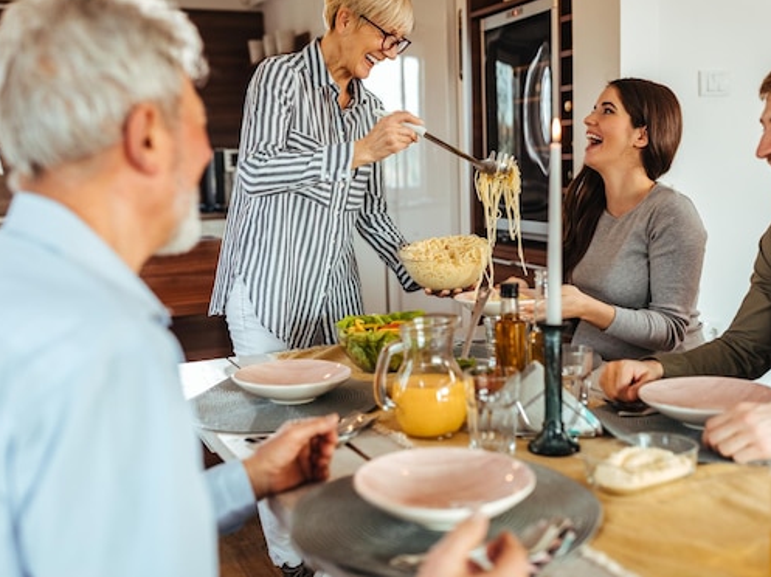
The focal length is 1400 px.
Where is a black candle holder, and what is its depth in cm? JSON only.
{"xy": [553, 400], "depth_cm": 175.7}
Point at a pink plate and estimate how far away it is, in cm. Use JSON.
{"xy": [444, 484], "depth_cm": 159.3}
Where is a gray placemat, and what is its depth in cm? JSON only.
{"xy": [269, 413], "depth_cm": 198.5}
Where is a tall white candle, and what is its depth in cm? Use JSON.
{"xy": [554, 227], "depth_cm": 167.5}
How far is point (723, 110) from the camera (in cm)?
355.0
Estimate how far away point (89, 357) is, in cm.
124.0
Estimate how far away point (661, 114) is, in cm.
275.0
